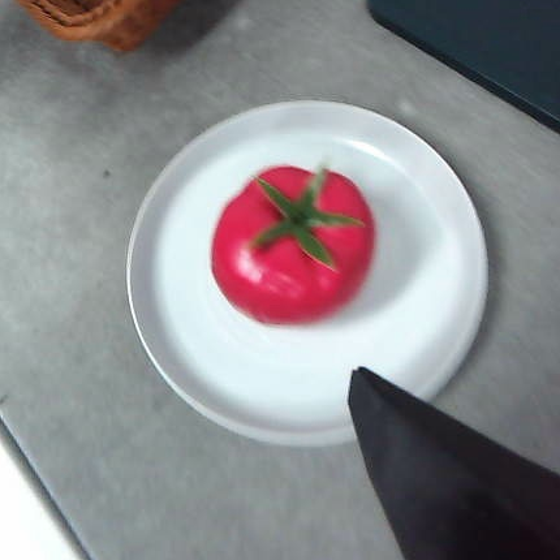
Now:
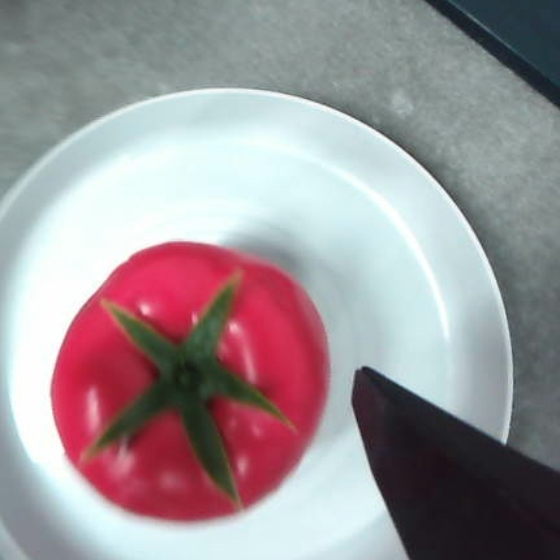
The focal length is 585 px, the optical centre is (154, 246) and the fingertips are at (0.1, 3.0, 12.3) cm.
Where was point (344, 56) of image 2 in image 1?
[369, 84]
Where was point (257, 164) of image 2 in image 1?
[315, 147]
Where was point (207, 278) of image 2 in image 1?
[307, 176]
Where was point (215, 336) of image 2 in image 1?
[315, 199]
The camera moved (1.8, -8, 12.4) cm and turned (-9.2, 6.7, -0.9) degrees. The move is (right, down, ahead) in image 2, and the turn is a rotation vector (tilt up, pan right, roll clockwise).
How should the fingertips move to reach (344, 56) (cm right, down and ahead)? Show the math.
Same point in image 1: (369, 84)
Lens distortion: small
Corrected for the turn = (369, 84) rotated by (9.2, -6.7, 0.9) degrees = (307, -12)
Disparity in y = -12 − 56 = -68 px
Pixels from centre = -12 − 246 = -258 px
Depth = (focal length × move down − pixels from centre × move ahead) ÷ disparity = (585 × (-8) − (-258) × 12.4) ÷ (-68) = (-4680 − (-3199.2)) ÷ (-68) = -1480.8 ÷ (-68) = 21.8 cm
Right of the camera = (x − centre x) × depth ÷ focal length = (344 − 154) × 21.8 ÷ 585 = 7.1 cm
Down from the camera = (y − centre y) × depth ÷ focal length = (56 − 246) × 21.8 ÷ 585 = -7.1 cm
Offset = (right, down, depth) − fingertips = (7.1, -7.1, 21.8) − (0.1, 3.0, 12.3) = (7.0, -10.1, 9.5) cm
Is that point where the fingertips would close? no
